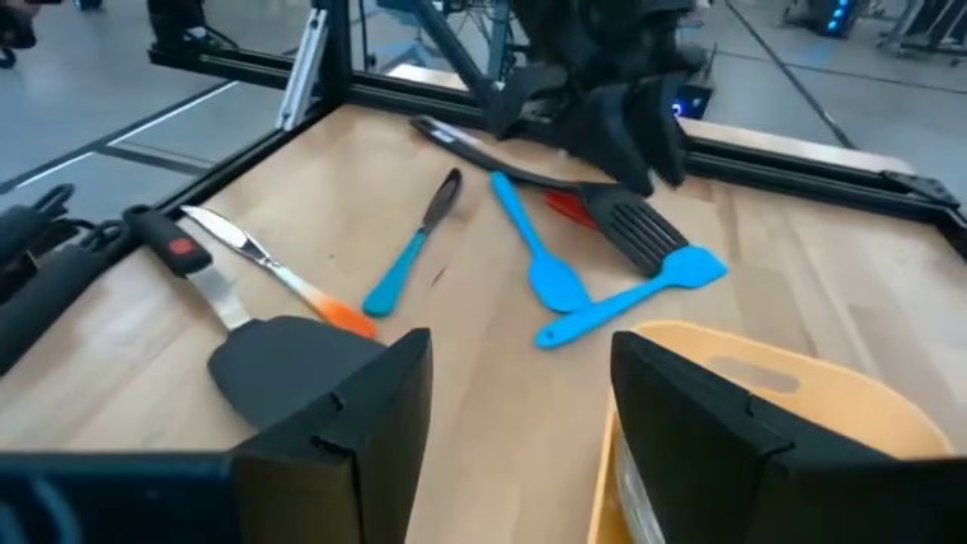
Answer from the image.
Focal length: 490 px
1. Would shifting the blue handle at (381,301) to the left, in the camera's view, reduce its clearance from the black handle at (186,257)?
yes
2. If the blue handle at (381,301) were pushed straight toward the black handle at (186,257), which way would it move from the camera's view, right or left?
left
